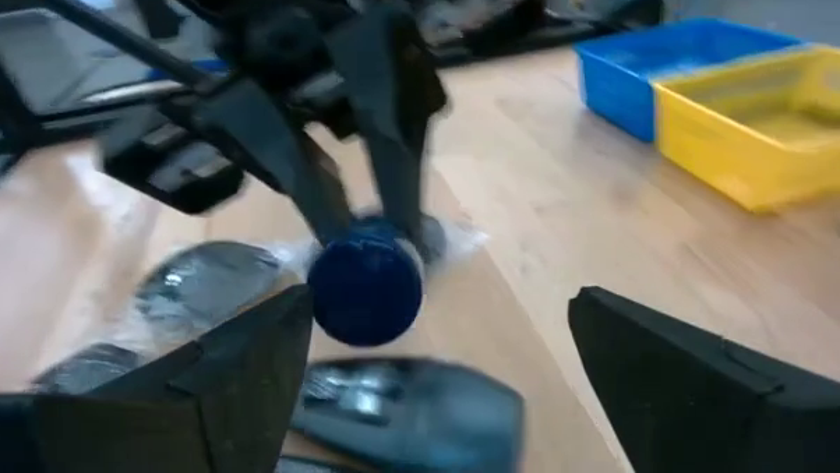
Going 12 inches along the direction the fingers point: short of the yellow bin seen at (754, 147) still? no
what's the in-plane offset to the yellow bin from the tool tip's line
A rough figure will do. right: 8 inches / up: 0 inches
